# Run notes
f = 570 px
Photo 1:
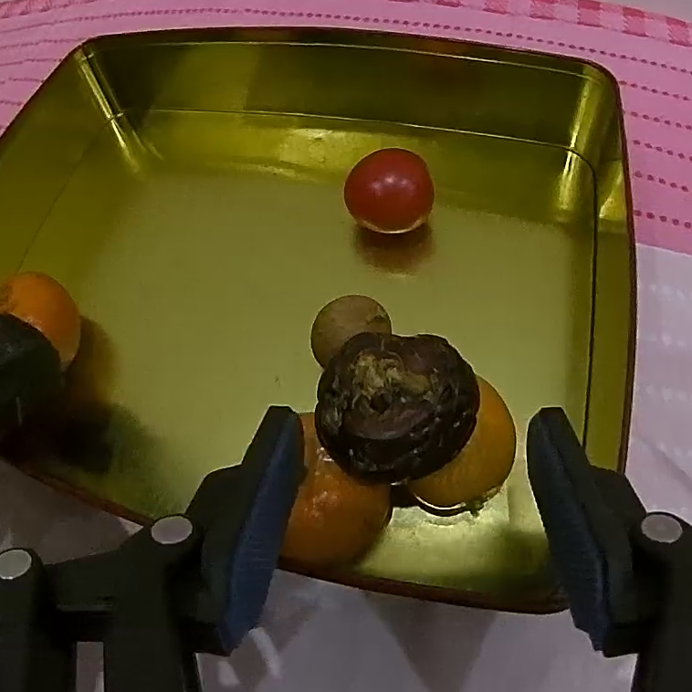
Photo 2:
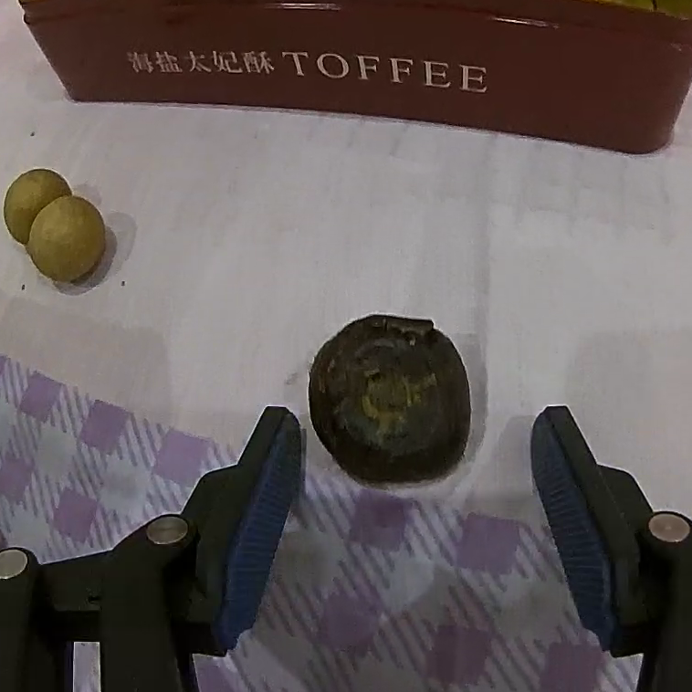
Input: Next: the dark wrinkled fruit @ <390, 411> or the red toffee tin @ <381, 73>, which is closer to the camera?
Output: The nearer one is the dark wrinkled fruit.
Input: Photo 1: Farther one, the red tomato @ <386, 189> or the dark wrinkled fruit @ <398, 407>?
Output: It's the red tomato.
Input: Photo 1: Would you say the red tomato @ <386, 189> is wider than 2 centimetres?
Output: yes
